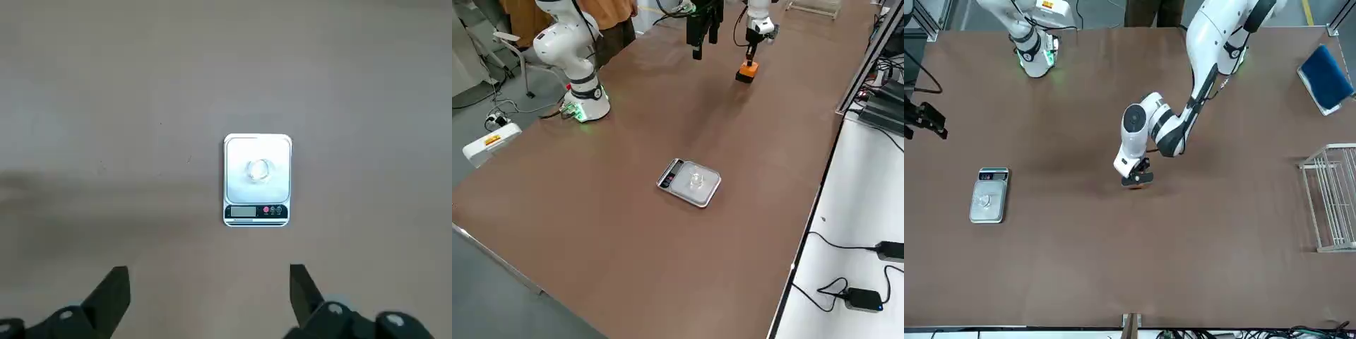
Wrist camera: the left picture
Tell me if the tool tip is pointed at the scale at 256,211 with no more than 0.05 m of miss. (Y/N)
N

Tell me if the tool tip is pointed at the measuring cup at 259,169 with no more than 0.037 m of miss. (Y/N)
N

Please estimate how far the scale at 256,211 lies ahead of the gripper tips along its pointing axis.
43.6 cm more.

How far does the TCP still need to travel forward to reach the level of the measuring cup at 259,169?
Approx. 42.7 cm.

